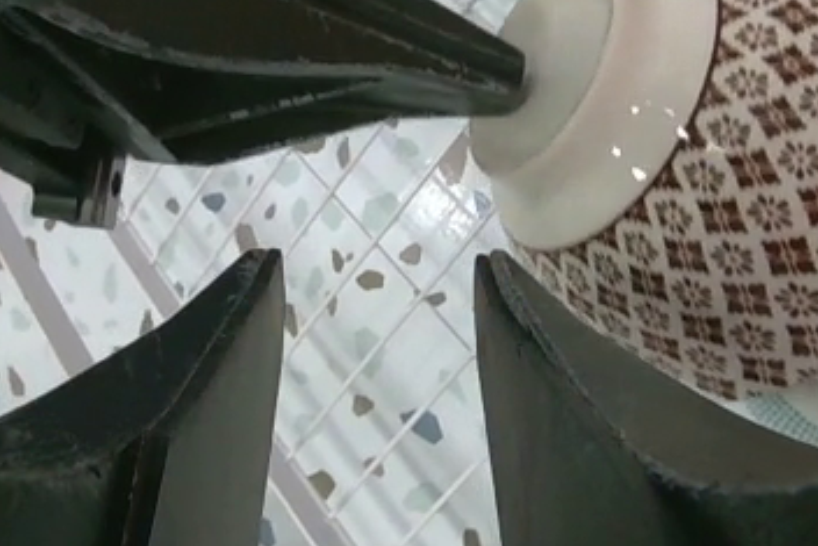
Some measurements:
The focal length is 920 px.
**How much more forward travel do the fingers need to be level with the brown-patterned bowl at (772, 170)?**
about 2.3 cm

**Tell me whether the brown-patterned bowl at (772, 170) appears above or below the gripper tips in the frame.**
above

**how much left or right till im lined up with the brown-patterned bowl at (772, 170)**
right 7.2 cm

